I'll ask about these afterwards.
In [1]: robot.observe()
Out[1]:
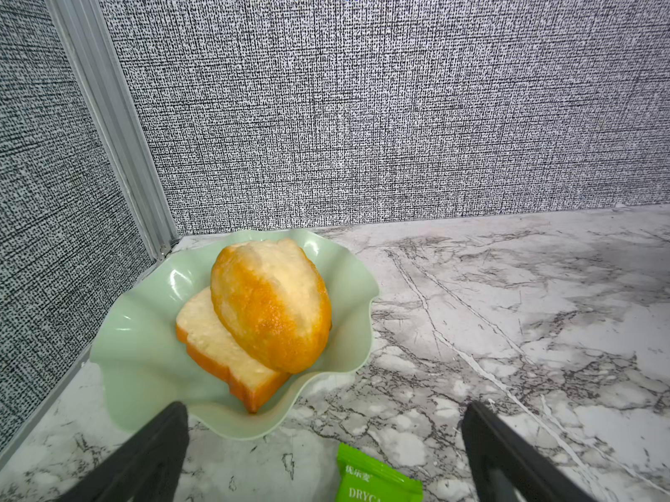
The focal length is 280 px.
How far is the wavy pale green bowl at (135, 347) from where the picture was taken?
213 mm
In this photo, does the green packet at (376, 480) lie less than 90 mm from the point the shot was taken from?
Nope
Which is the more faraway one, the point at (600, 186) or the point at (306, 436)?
The point at (600, 186)
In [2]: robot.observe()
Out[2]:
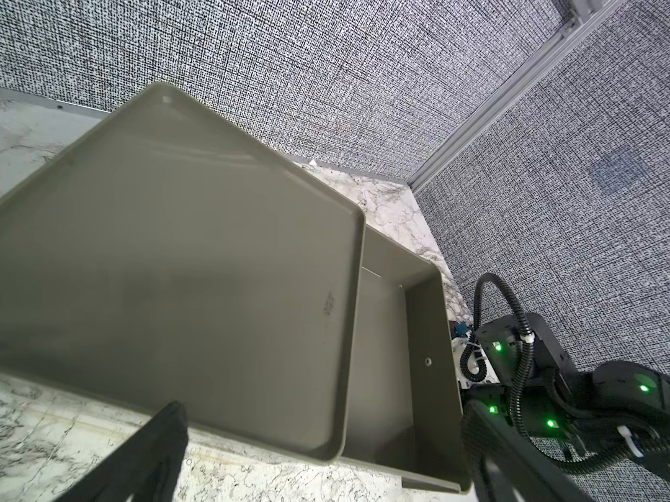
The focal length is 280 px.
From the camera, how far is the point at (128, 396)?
121 mm
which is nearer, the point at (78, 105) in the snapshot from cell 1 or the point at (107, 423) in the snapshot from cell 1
The point at (107, 423) in the snapshot from cell 1
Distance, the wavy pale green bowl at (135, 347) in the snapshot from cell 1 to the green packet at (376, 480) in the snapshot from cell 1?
197 mm
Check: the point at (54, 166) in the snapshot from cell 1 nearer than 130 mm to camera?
Nope
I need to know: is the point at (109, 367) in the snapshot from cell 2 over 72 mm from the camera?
Yep
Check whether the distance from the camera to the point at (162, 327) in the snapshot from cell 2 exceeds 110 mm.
Yep
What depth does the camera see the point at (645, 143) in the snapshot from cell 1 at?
509 mm
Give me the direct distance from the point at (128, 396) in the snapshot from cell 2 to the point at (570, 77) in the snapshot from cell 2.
878 mm
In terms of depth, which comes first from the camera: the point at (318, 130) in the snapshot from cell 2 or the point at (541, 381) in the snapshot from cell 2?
The point at (541, 381) in the snapshot from cell 2
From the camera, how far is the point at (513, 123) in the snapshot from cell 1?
475 mm
